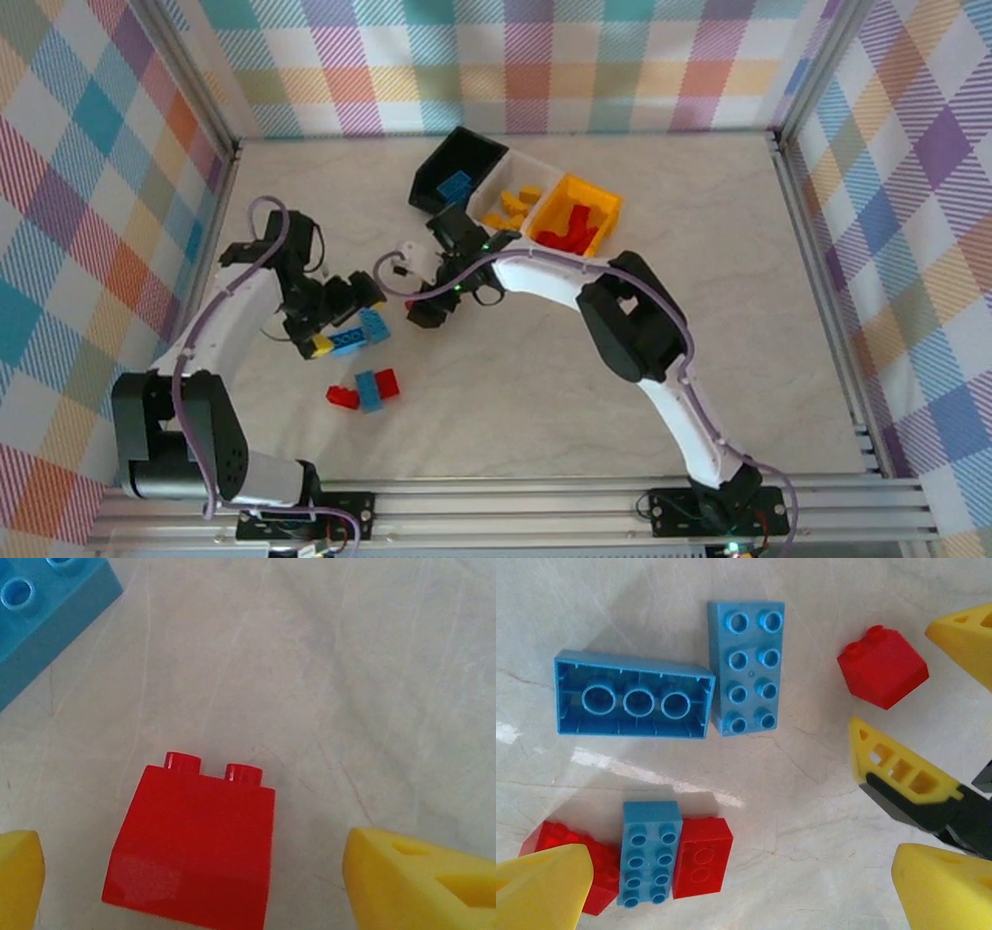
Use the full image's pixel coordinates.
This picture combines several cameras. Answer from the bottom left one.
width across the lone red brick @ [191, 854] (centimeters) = 3.2
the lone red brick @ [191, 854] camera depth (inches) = 3.4
